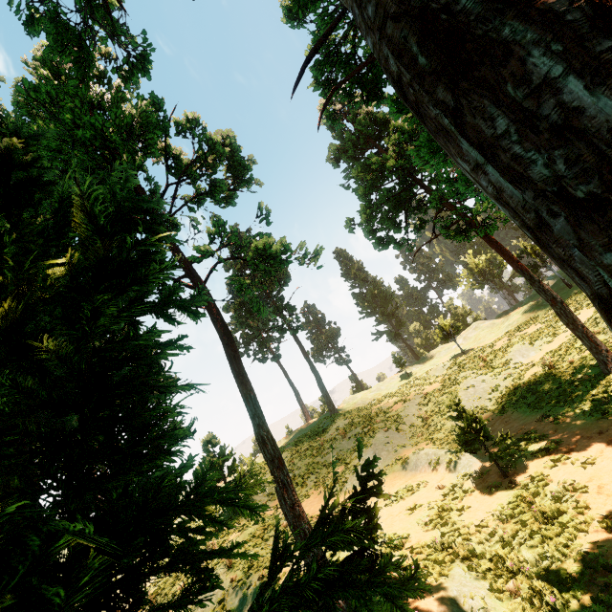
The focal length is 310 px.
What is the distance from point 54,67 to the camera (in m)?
10.4

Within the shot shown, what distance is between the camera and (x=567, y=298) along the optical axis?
30.5 m

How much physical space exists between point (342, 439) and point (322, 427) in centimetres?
735

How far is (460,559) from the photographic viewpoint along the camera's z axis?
29.2ft

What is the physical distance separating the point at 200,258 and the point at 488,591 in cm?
1198

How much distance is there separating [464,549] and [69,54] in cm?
1785

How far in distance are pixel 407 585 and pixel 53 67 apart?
16290 mm

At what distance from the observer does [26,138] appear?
405 centimetres

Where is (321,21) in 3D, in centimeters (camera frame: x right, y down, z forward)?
(41, -742, 798)

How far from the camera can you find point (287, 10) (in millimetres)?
10609

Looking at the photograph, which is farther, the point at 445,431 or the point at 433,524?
the point at 445,431

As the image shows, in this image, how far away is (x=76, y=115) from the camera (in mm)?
9531

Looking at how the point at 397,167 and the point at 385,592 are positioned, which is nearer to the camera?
the point at 385,592

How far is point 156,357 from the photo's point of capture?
195cm

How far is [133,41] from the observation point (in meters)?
9.16

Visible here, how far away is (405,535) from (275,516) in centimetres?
962

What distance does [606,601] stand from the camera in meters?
5.97

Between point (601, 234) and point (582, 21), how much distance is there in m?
0.81

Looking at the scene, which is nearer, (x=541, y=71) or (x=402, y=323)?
(x=541, y=71)

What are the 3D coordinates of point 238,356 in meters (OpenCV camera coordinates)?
(-2.32, 1.73, 10.54)

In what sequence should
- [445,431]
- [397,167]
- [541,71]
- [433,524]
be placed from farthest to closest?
[445,431]
[397,167]
[433,524]
[541,71]

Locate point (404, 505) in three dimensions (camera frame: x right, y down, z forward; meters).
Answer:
(4.46, 8.99, 13.80)

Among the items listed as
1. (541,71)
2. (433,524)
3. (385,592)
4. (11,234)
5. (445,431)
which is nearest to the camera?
(541,71)
